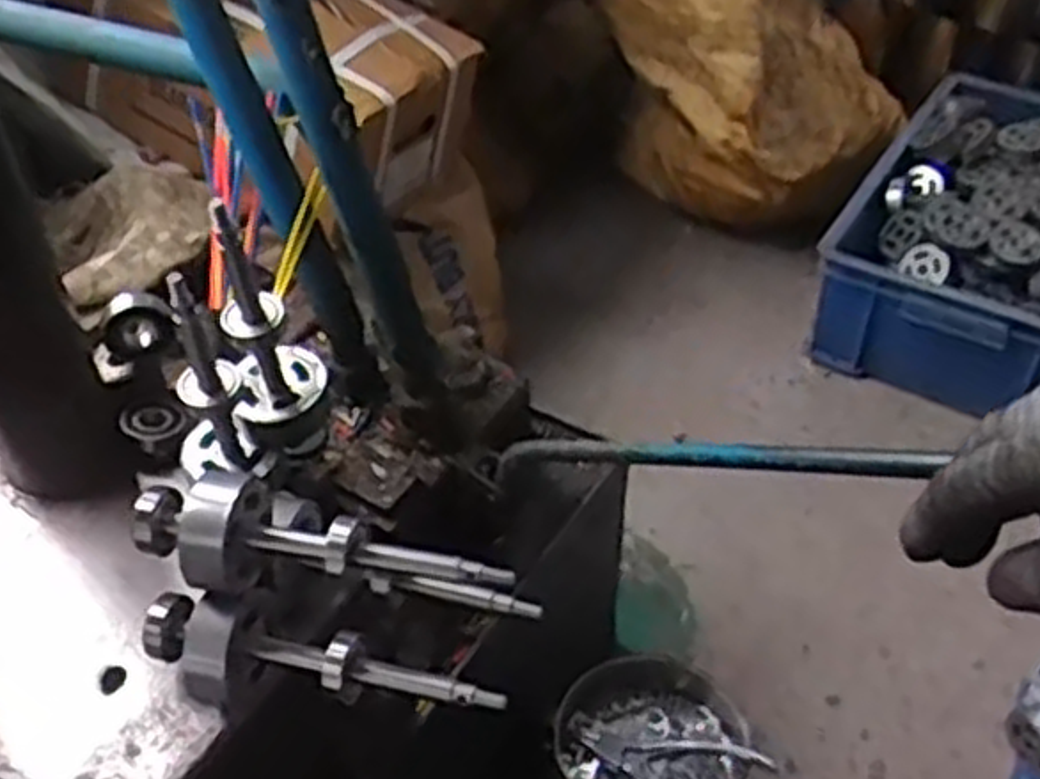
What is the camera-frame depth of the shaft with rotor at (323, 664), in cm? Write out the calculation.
Edge pixels: (142, 627), (503, 712)
True size across the line of sight ≈ 16.2 cm
Size in the image = √((503 - 142)² + (712 - 627)²) = 371 px
Focal length ≈ 1160 px
Depth = focal length × true size / size in the image = 1160 × 16.2 / 371 = 50.7 cm
